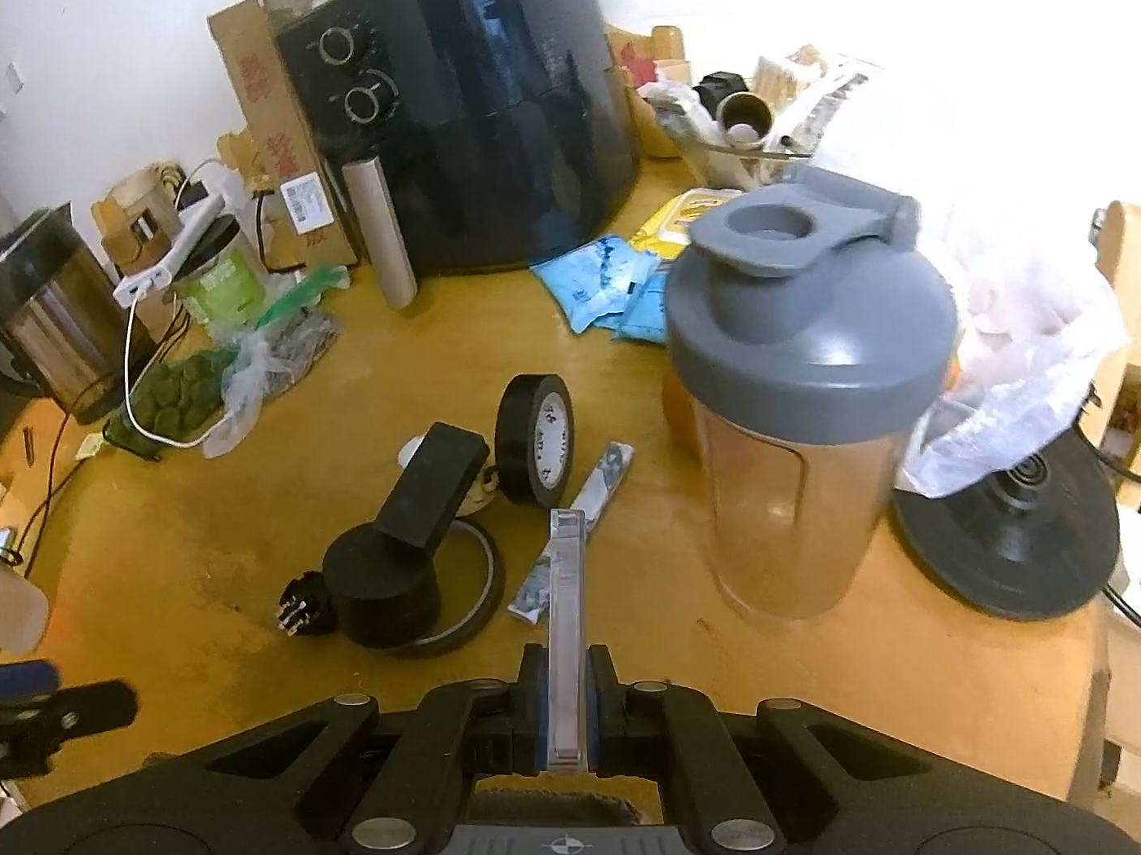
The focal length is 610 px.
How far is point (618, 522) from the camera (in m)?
0.336
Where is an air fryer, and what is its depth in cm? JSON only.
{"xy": [475, 110], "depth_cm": 38.1}
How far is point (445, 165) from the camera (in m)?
0.418
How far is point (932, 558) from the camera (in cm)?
26.2
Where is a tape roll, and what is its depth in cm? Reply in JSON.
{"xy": [537, 440], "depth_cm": 31.5}
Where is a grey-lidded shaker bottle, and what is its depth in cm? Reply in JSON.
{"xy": [802, 403], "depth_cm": 14.5}
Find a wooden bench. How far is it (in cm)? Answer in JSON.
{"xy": [165, 469], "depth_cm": 47.6}
